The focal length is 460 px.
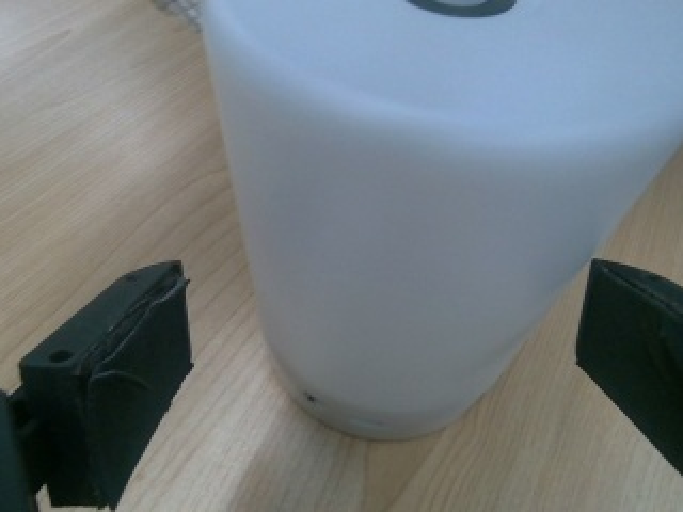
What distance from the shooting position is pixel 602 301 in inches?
3.47

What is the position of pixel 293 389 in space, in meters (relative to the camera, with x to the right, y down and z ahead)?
(-0.015, 0.042, 0.144)

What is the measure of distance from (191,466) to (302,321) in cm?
7.1

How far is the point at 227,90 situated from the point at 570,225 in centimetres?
5.6

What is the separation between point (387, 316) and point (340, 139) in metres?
0.04

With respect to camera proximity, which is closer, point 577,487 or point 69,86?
point 577,487

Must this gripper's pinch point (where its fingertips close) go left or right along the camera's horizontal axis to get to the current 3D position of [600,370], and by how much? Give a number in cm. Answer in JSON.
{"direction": "right", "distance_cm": 4.2}

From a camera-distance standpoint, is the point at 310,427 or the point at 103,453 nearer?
the point at 103,453

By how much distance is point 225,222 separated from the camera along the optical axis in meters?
0.19

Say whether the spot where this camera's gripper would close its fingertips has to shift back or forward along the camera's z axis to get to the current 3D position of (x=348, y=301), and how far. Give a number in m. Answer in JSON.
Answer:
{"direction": "back", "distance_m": 0.024}

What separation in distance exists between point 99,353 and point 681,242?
0.759 feet

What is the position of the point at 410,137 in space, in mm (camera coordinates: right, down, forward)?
(9, -15, 58)

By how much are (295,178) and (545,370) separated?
0.13 metres

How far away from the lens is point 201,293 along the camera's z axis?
6.86 inches

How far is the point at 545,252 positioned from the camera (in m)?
0.07

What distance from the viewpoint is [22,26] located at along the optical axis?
0.899 ft

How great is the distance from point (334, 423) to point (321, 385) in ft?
0.08

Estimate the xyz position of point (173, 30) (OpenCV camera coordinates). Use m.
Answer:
(-0.103, -0.138, 0.280)

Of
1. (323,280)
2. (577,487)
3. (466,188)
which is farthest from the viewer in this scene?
(577,487)

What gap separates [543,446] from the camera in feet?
0.49

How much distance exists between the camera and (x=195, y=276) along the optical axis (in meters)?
0.18

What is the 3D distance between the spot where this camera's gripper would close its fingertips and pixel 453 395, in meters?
0.04

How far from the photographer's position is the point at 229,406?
0.493 feet

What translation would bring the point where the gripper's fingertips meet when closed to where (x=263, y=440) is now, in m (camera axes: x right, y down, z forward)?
(-0.033, 0.052, 0.032)

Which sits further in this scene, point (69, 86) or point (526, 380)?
point (69, 86)

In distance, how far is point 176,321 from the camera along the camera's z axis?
0.270ft

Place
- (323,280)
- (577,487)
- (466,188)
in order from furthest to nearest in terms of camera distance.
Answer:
(577,487)
(323,280)
(466,188)
